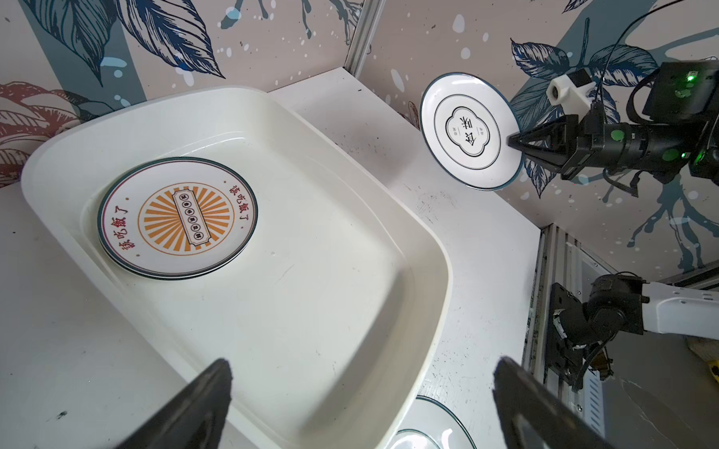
the spot at pixel (471, 446)-the spot at pixel (72, 233) closer to camera: spot at pixel (72, 233)
the spot at pixel (358, 242)-the spot at pixel (429, 139) closer to camera: spot at pixel (429, 139)
the spot at pixel (179, 410)-the spot at pixel (237, 190) closer to camera: spot at pixel (179, 410)
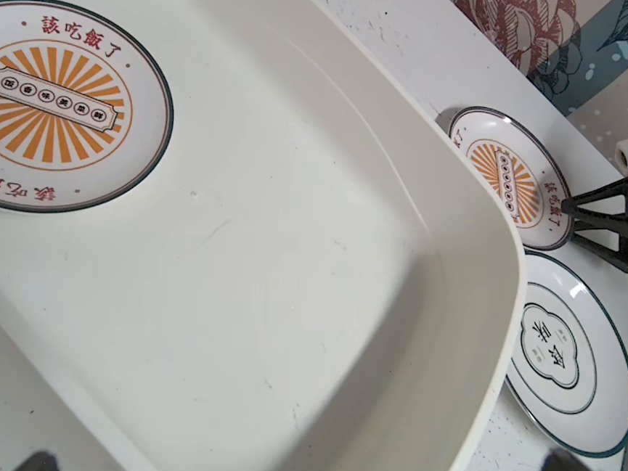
the spot at pixel (324, 131)-the spot at pixel (122, 72) closer to camera: spot at pixel (122, 72)
the spot at pixel (528, 53)-the spot at pixel (576, 213) closer to camera: spot at pixel (576, 213)
the spot at pixel (449, 236)-the spot at pixel (625, 63) closer to camera: spot at pixel (449, 236)
